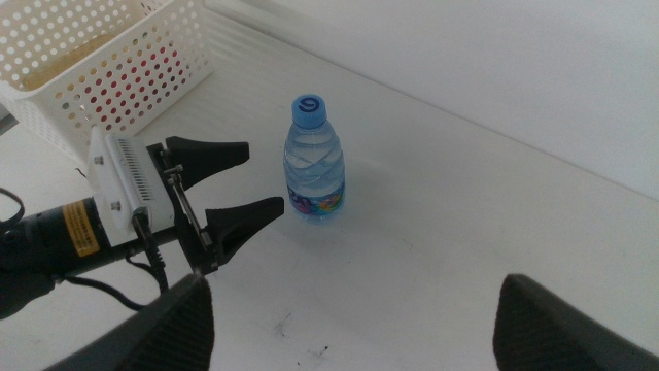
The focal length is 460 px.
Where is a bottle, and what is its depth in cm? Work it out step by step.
Pixel: (314, 166)
Opposite edges: (283, 160), (342, 154)
Span in the image = √((342 - 283)² + (160 - 154)²) = 59 px
Real span ≈ 6.0 cm
Distance = focal length × real span / span in the image = 460 × 6.0 / 59 = 46.8 cm
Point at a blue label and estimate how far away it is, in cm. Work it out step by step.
Pixel: (310, 205)
Opposite edges: (291, 202), (343, 197)
Span in the image = √((343 - 291)² + (202 - 197)²) = 52 px
Real span ≈ 5.7 cm
Distance = focal length × real span / span in the image = 460 × 5.7 / 52 = 50.4 cm
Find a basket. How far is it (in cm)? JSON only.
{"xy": [129, 42], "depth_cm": 52.5}
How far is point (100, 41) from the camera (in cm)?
69.1
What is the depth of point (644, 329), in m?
0.462
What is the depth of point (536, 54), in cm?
51.3
